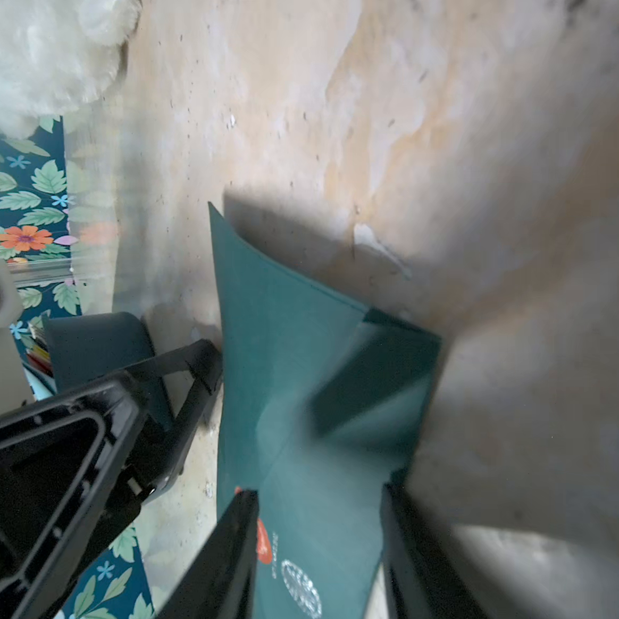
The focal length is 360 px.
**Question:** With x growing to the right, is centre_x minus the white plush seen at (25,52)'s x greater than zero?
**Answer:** yes

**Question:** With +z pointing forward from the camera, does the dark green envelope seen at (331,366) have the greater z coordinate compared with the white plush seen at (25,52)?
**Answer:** no

